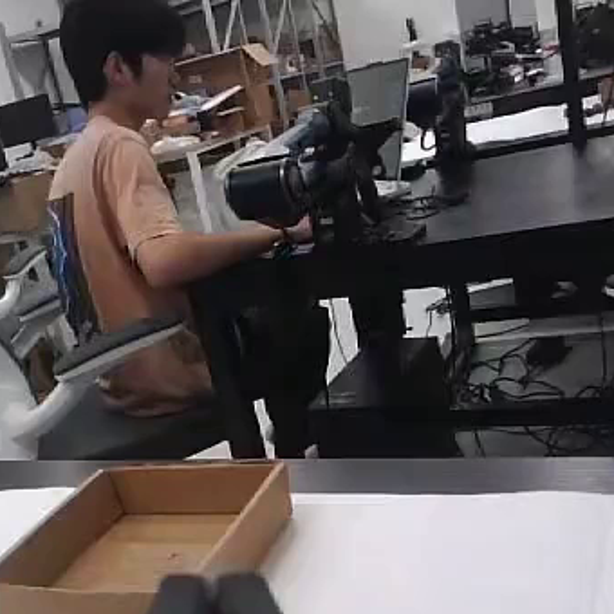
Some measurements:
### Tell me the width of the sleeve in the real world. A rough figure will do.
100 mm, roughly.

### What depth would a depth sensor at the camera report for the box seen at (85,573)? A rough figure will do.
Depth: 606 mm.

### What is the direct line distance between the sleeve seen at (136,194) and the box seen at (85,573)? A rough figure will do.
Just about 1081 mm.

